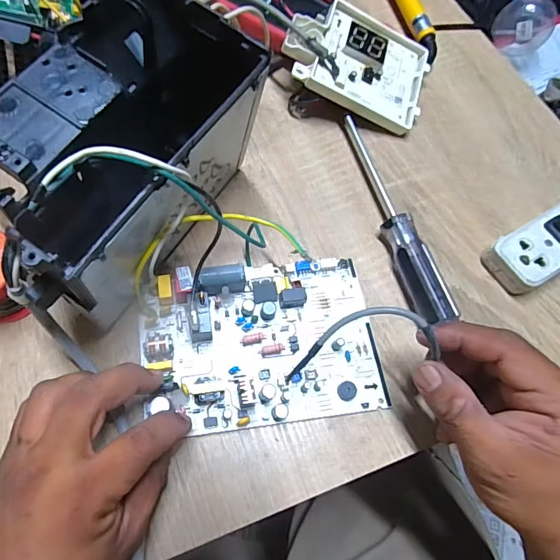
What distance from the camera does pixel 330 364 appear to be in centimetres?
31.7

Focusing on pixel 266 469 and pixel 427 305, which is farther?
pixel 427 305

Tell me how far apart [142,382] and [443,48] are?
17.27 inches

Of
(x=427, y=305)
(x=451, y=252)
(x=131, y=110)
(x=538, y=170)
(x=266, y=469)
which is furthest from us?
(x=538, y=170)

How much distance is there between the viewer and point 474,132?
41.9cm

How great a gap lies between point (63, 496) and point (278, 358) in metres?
0.16

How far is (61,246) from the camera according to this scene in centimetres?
21.8

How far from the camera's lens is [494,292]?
36.0cm

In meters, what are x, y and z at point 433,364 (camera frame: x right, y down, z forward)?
(0.088, 0.050, 0.266)

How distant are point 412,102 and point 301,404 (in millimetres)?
293

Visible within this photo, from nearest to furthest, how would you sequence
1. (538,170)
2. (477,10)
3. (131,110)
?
(131,110) < (538,170) < (477,10)

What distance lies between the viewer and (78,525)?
19.4cm

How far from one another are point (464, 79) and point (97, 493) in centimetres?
47.6

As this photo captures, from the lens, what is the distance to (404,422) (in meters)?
0.31

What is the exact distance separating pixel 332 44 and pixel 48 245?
1.026ft

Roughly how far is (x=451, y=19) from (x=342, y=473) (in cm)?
48.4

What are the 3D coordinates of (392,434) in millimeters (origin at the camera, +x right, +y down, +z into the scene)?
(75, 108, 308)

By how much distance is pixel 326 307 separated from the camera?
333 millimetres

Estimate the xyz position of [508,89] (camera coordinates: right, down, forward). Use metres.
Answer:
(0.222, -0.189, 0.447)

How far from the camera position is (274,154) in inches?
15.11

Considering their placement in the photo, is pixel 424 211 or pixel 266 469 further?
pixel 424 211

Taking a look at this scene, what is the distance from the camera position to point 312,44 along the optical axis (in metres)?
0.36

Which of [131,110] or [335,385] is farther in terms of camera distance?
[335,385]
